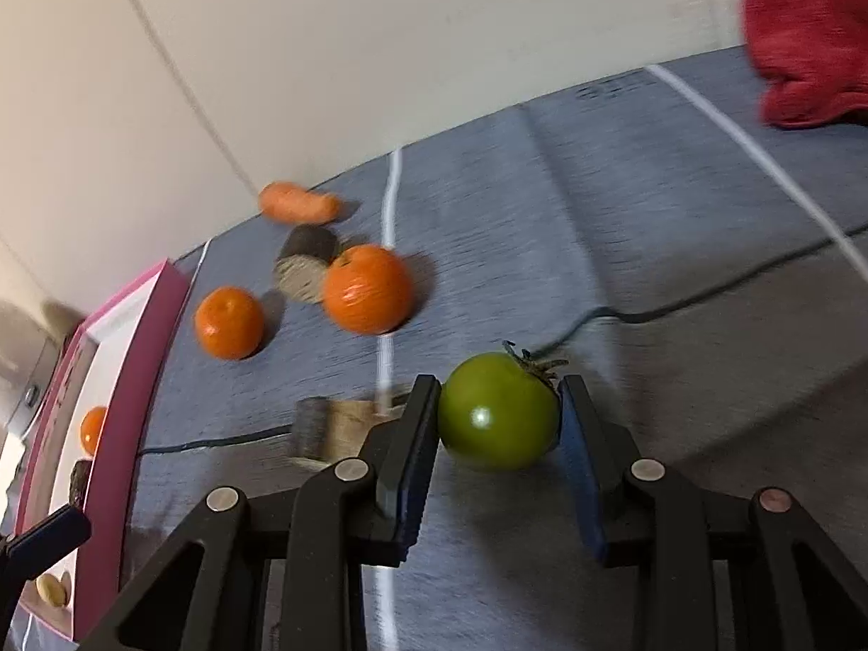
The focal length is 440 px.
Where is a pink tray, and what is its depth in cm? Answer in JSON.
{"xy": [139, 331], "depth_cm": 22.4}
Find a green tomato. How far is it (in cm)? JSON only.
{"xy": [497, 417], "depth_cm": 10.2}
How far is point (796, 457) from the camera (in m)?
0.093
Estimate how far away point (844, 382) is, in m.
0.100
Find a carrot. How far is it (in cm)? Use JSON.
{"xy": [288, 202], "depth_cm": 26.7}
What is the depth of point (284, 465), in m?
0.151
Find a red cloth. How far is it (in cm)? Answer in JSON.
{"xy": [832, 42], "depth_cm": 17.7}
